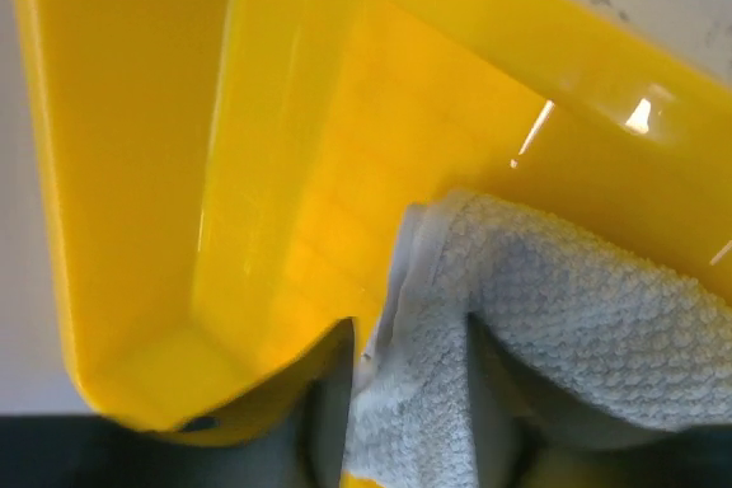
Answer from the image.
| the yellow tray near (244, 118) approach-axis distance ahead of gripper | 0.08 m |
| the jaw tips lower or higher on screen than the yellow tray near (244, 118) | Lower |
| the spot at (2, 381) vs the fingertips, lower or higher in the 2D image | Lower |
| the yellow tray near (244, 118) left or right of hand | Left |
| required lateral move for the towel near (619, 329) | Right |
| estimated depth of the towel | 0.12 m |
